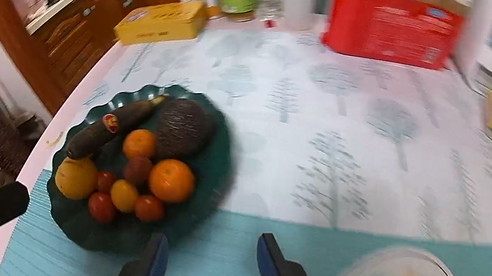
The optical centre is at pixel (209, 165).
From the gripper camera's point of view, where exactly is the avocado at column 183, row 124? Please answer with x, y, z in cm using the axes x forward, y left, z up.

(26.6, 2.9, 5.0)

